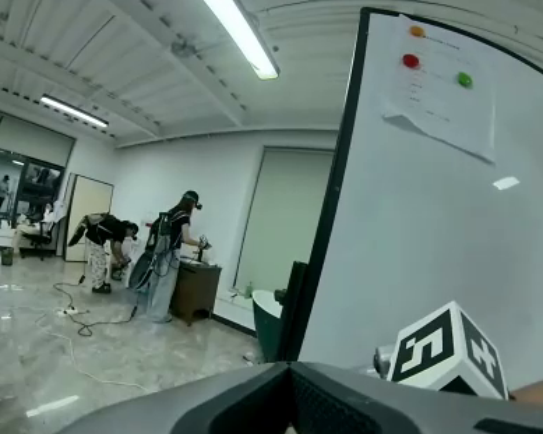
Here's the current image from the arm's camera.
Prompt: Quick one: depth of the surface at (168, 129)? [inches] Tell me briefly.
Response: Along the camera's viewing axis, the surface at (168, 129) is 153.4 inches out.

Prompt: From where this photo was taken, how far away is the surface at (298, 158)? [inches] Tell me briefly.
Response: From where the picture was taken, the surface at (298, 158) is about 121.2 inches away.

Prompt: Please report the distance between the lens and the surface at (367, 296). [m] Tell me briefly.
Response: The z-distance from the camera to the surface at (367, 296) is 0.255 metres.

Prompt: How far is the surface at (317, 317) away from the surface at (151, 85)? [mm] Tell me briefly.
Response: Measured in 3D, the distance from the surface at (317, 317) to the surface at (151, 85) is 3582 millimetres.

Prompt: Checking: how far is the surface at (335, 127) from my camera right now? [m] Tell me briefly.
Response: The distance from the camera to the surface at (335, 127) is 2.602 metres.

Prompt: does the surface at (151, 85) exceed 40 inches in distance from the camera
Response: Yep.

